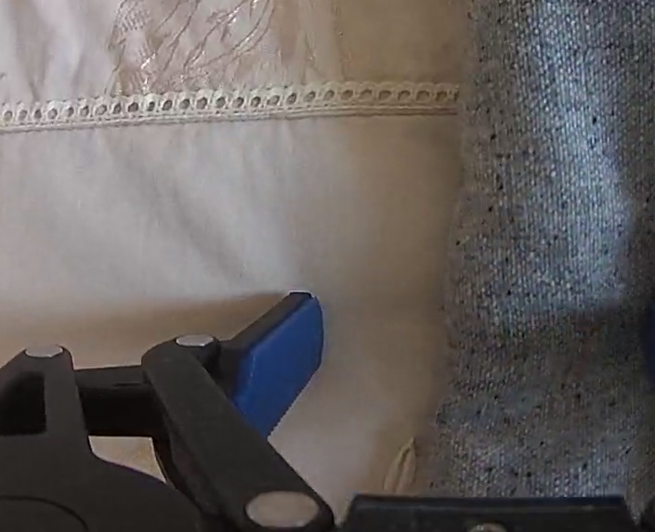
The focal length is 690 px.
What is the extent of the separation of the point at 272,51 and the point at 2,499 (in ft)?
0.380

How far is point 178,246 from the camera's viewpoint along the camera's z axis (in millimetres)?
145

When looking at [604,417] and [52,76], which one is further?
[52,76]

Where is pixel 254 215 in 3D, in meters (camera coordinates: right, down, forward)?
(-0.016, -0.010, 0.145)

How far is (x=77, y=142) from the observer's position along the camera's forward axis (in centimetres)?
15.2

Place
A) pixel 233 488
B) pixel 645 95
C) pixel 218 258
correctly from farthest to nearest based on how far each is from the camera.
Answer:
pixel 218 258
pixel 645 95
pixel 233 488

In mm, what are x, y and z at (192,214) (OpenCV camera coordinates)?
(-29, -10, 146)

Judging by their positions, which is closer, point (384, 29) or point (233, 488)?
point (233, 488)

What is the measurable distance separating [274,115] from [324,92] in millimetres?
12

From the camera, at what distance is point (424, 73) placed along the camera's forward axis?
0.484ft

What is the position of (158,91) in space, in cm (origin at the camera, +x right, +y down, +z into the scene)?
(-4.0, -3.8, 15.2)

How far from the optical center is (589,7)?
0.118 metres

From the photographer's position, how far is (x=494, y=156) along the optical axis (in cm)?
12.4

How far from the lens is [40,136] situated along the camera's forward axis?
0.153m

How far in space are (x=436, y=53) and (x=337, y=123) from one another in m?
0.028

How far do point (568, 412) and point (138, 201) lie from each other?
3.90 inches

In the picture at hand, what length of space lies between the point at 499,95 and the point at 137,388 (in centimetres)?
8.3

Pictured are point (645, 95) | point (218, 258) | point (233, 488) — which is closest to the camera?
point (233, 488)

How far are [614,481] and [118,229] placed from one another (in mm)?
115

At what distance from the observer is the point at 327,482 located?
132 mm

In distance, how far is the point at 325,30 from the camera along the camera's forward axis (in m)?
0.151

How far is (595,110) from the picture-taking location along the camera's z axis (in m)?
0.121

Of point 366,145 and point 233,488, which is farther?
point 366,145
